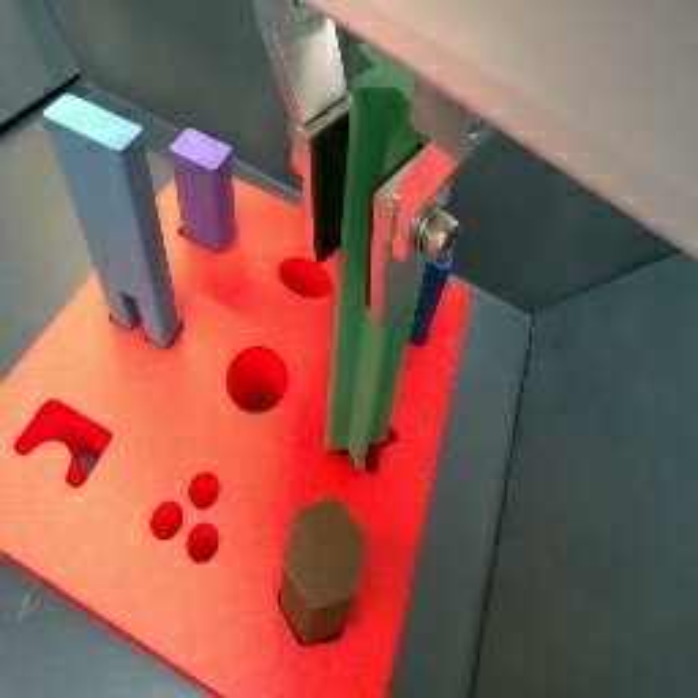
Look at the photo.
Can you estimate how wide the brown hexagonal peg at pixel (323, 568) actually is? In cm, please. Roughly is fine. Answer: My estimate is 3 cm.
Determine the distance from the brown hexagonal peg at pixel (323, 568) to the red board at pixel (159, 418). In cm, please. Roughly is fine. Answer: Estimated: 12 cm.
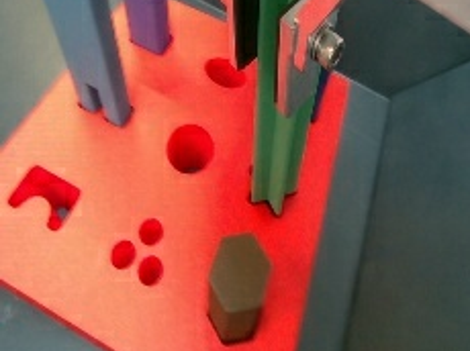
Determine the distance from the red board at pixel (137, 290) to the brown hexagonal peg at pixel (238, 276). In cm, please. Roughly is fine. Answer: Estimated: 8 cm.
